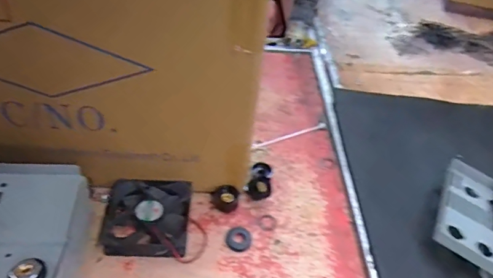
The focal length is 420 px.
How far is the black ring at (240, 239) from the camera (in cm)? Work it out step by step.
Edge pixels: (225, 239), (251, 239)
Real span: about 3.2 cm
Apparent span = 251 - 225 = 26 px
Depth = focal length * real span / apparent span = 420 * 3.2 / 26 = 51.7 cm
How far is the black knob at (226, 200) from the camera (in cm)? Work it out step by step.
Edge pixels: (210, 194), (239, 194)
Real span: about 3.6 cm
Apparent span = 239 - 210 = 29 px
Depth = focal length * real span / apparent span = 420 * 3.6 / 29 = 52.1 cm
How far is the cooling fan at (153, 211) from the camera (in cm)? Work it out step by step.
Edge pixels: (103, 218), (189, 218)
Real span: about 10.1 cm
Apparent span = 189 - 103 = 86 px
Depth = focal length * real span / apparent span = 420 * 10.1 / 86 = 49.3 cm
